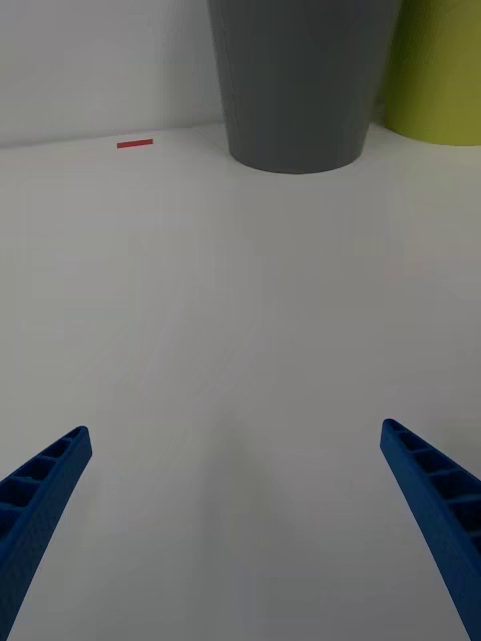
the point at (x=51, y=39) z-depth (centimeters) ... 44.6
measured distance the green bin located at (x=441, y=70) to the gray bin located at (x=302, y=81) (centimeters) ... 17.3
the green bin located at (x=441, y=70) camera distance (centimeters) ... 40.8
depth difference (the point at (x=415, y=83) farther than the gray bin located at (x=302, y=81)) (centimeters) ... 8.5
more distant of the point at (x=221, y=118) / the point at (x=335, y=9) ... point at (x=221, y=118)
